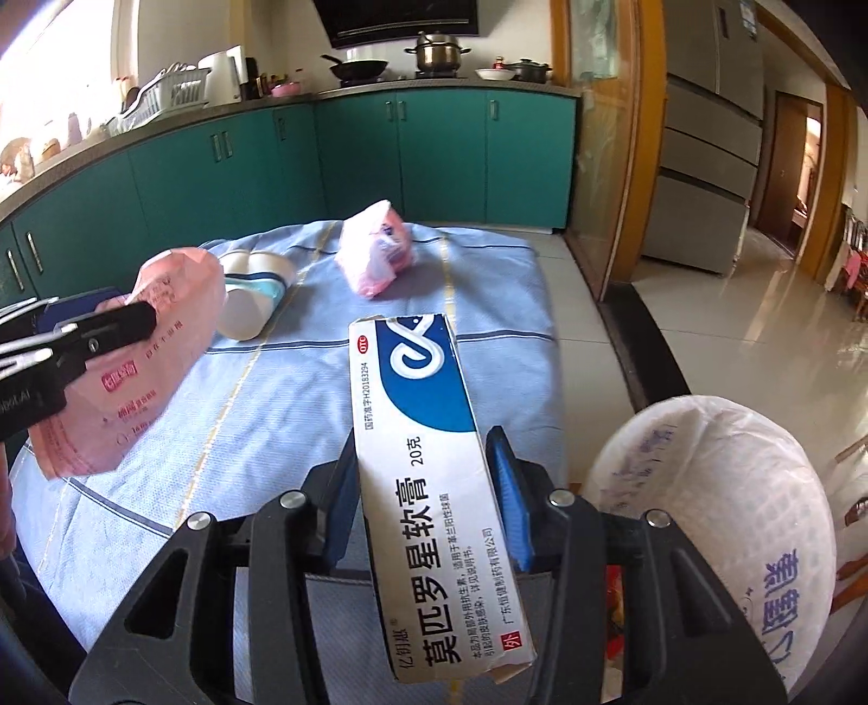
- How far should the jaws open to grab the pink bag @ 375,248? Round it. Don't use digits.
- Seven centimetres
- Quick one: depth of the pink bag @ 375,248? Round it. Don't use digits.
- Twenty-seven centimetres
